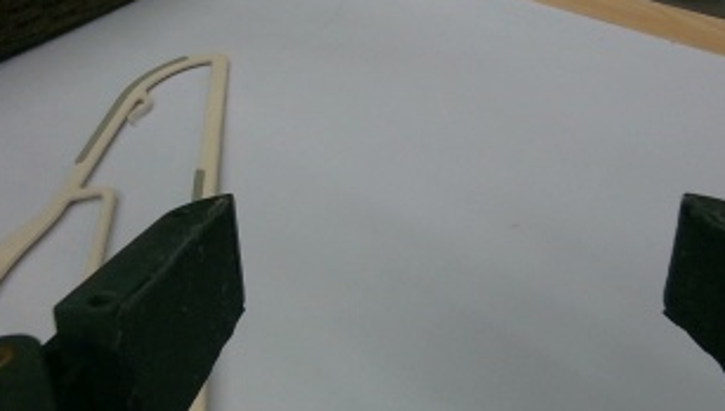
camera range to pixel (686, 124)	30 cm
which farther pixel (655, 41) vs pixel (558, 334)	pixel (655, 41)
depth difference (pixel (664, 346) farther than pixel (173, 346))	13 cm
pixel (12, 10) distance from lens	40 cm
